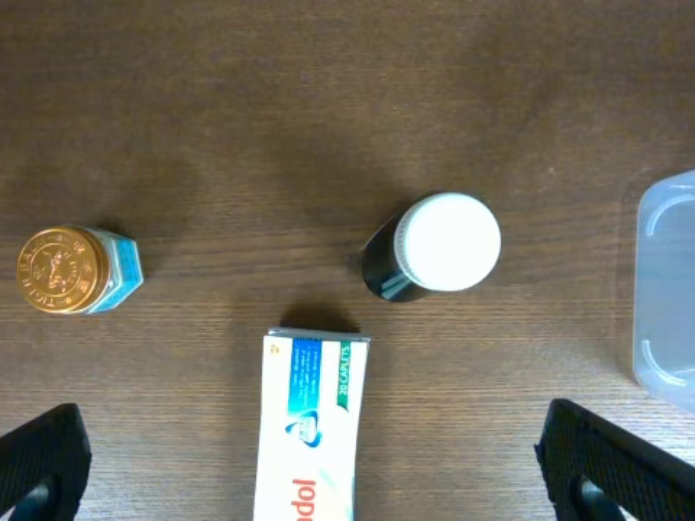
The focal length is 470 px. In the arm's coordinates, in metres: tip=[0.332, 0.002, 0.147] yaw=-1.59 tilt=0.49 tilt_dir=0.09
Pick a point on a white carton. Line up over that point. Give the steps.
White carton: pixel (312, 359)
Going straight down, the gripper lands at: (331, 341)
Error right in the image: about -0.009 m
Error up in the image: about -0.008 m
Image right, in the arm's axes = (cos(yaw), sin(yaw)) = (cos(-1.59), sin(-1.59)) = (-0.019, -1.000)
Image up, in the arm's axes = (-sin(yaw), cos(yaw)) = (1.000, -0.019)
Move = error right * image right + error up * image up = -0.009 * (-0.019, -1.000) + (-0.008) * (1.000, -0.019) = (-0.008, 0.009) m
Target = tip + move = (0.332, 0.002) + (-0.008, 0.009) = (0.324, 0.011) m
Distance to move = sqrt((-0.008)^2 + 0.009^2) = 0.012 m
Lined up before the move (within 0.02 m)? 0.012 < 0.02, so yes
